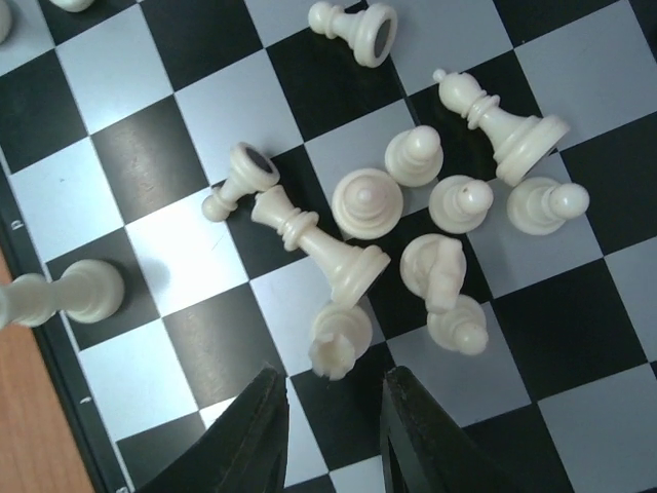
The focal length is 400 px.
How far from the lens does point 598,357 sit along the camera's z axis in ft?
0.363

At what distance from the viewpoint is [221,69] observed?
122mm

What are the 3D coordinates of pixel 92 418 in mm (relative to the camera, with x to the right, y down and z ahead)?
(-77, 57, 131)

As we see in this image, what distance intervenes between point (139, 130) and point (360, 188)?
74mm

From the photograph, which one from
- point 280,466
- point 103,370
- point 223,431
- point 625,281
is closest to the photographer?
point 223,431

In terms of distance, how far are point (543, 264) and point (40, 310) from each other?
0.134m

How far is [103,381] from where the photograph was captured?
0.426 ft

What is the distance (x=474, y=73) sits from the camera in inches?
4.45

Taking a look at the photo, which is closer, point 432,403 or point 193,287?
point 432,403

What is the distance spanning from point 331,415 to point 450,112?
95 millimetres

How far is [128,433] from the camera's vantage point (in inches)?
5.08

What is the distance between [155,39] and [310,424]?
0.128 m

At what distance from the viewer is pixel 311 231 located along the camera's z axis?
11.0cm

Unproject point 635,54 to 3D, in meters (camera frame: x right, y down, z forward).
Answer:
(0.083, -0.052, 0.108)

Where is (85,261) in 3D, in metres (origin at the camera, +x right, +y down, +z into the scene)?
(-0.075, 0.005, 0.123)

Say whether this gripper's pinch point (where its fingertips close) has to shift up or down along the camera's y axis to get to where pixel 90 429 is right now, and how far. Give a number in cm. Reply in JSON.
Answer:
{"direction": "down", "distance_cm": 2.7}

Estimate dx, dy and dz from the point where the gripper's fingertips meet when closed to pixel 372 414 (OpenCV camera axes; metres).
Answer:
(0.012, 0.016, 0.023)

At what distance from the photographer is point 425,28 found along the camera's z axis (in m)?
0.114

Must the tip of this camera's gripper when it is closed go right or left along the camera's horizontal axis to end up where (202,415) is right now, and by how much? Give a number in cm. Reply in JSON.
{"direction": "left", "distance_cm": 4.1}

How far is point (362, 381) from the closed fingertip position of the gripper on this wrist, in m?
0.026

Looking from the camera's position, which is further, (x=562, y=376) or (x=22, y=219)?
(x=22, y=219)

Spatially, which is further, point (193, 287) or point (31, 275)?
point (193, 287)

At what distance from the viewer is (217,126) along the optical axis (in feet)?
0.403

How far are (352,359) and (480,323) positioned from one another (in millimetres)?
40

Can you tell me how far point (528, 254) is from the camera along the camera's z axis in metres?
0.112

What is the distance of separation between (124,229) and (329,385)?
0.264 feet

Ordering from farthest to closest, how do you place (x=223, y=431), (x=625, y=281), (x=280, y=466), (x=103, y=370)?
1. (x=103, y=370)
2. (x=625, y=281)
3. (x=280, y=466)
4. (x=223, y=431)
